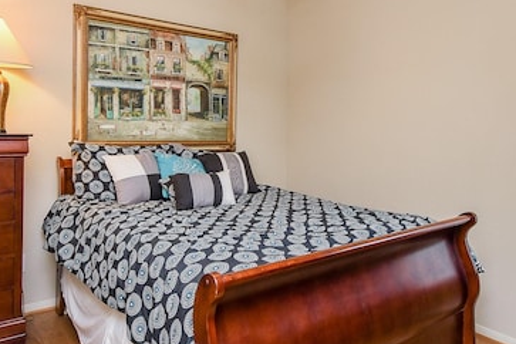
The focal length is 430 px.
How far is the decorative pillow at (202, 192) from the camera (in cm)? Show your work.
Endpoints: (170, 194), (232, 187)
Actual size ~ 36.7 cm
Apparent size = sqrt((232 - 170)**2 + (194 - 187)**2) = 62 px
Distance from the camera = focal length * actual size / apparent size = 430 * 36.7 / 62 = 254.5 cm
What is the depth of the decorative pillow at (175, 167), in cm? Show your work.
Endpoints: (159, 172), (205, 172)
Actual size ~ 30.4 cm
Apparent size = 205 - 159 = 46 px
Distance from the camera = focal length * actual size / apparent size = 430 * 30.4 / 46 = 284.2 cm
